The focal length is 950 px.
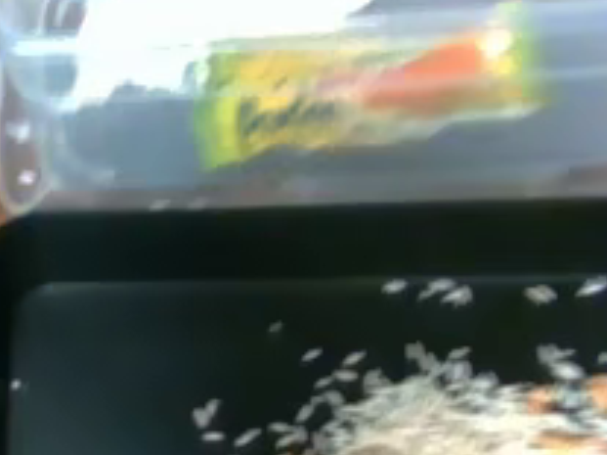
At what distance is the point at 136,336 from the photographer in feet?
1.140

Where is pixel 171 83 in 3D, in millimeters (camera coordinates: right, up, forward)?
(-46, 49, 332)

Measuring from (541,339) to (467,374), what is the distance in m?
0.030

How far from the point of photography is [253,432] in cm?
33.7

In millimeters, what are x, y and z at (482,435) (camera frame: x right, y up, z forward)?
(59, -72, 347)

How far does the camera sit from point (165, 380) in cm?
34.1

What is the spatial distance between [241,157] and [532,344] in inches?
4.87

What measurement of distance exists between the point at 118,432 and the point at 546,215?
6.42 inches

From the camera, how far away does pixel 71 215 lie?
0.324 metres

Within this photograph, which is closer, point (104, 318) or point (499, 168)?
point (104, 318)

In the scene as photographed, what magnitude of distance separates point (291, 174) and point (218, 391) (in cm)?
9.0

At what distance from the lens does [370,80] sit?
1.174 ft

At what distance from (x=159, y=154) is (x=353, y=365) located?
107 mm

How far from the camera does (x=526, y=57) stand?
0.353 m

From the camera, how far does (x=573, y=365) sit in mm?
366

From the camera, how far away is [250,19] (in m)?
0.381

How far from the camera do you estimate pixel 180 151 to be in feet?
1.210

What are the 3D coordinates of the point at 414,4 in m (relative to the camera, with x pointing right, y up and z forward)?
(0.040, 0.088, 0.419)

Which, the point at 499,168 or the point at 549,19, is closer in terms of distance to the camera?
the point at 549,19

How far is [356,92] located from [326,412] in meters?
0.114

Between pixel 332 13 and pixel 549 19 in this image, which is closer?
pixel 549 19
